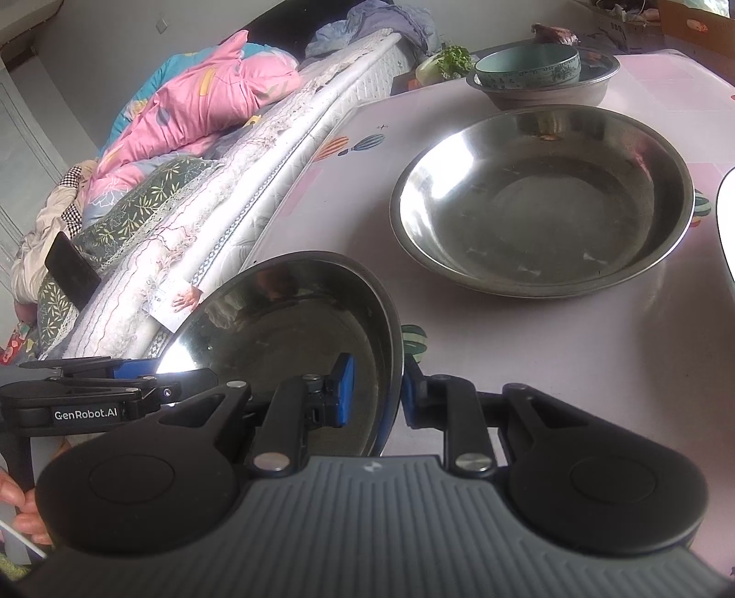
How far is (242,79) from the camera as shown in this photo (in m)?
0.730

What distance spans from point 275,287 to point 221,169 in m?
0.360

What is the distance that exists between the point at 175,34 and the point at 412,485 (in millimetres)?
2758

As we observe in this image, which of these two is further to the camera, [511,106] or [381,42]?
[381,42]

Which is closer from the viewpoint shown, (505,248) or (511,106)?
(505,248)

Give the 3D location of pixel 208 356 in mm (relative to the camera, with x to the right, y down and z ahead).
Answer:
(-97, 45, 184)

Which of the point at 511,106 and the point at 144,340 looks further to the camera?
the point at 144,340

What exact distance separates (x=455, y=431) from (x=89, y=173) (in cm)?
140.6

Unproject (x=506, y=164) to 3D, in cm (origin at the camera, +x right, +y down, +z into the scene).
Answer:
(10.3, -9.0, 23.9)

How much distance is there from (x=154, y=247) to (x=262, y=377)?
10.66 inches

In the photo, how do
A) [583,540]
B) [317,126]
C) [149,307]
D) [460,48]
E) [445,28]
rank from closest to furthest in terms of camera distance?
[583,540] < [149,307] < [460,48] < [317,126] < [445,28]

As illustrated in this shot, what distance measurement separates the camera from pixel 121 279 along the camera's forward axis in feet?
1.002

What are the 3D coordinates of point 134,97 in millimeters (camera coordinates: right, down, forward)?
(-901, -697, 928)

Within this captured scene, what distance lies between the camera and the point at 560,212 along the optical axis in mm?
194

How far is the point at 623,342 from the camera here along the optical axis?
13.0cm

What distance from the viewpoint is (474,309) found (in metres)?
0.183

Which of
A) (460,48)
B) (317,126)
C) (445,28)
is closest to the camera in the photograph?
(460,48)

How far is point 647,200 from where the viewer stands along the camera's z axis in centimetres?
15.4

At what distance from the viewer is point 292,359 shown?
0.169 metres

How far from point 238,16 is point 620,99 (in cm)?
223.6

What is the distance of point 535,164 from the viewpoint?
22.7cm

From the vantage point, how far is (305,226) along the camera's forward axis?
0.326m

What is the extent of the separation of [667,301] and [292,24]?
213.3 cm
